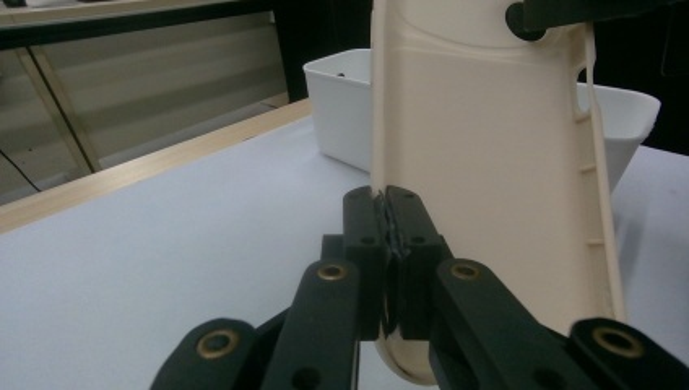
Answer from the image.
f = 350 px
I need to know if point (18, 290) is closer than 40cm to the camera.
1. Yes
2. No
1
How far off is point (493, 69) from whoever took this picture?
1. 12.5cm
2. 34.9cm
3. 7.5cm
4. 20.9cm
1
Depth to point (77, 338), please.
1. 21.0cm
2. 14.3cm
1
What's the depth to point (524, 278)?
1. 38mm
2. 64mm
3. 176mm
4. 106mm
4
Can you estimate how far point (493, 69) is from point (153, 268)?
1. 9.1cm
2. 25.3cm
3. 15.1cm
2
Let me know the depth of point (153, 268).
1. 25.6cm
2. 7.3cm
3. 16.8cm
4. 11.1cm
1
